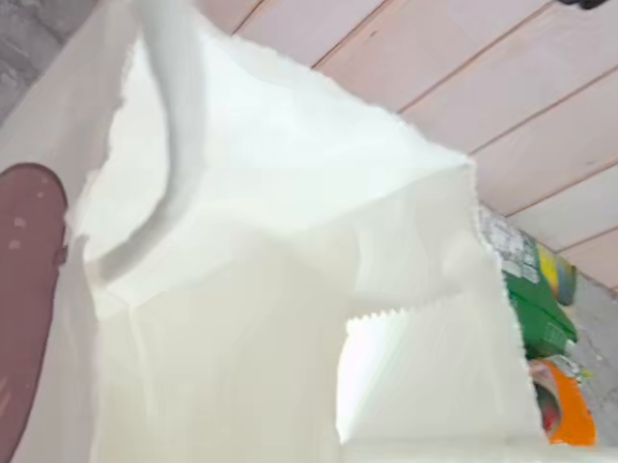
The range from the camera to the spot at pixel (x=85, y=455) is 9.1 cm.
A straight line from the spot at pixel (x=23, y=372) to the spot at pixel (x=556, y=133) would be 51.5 cm long.
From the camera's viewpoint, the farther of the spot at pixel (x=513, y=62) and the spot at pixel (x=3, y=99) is the spot at pixel (x=513, y=62).
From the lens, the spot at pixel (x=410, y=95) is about 54.1 cm away.
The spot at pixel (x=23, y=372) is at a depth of 10.6 cm.
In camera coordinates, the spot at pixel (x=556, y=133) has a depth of 56.7 cm.
